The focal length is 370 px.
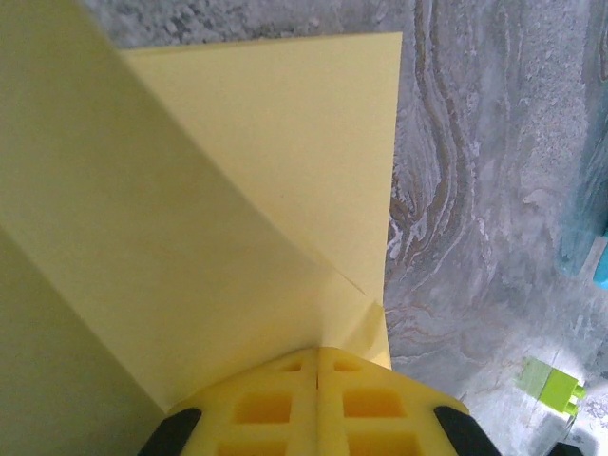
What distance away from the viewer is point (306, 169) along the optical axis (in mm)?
72

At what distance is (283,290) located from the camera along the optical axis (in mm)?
78

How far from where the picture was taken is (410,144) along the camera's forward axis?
0.303ft

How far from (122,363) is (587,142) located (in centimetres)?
22.4

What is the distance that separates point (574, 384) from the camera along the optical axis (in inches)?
12.18

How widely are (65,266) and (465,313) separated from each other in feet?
0.469

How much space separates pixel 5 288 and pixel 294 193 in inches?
1.81

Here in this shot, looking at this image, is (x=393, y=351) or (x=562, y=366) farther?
(x=562, y=366)

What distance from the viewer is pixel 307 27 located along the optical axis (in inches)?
2.50

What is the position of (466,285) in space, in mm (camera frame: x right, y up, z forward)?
(61, -22, 143)

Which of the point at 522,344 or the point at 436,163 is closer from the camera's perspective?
the point at 436,163

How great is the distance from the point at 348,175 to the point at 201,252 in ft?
0.115

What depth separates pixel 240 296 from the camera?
72 millimetres

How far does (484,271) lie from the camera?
15.0cm

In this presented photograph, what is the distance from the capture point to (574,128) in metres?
0.168

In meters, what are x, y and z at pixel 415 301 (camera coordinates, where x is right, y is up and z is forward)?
(0.034, -0.023, 0.120)

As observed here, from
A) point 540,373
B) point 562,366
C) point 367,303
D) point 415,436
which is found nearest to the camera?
point 415,436
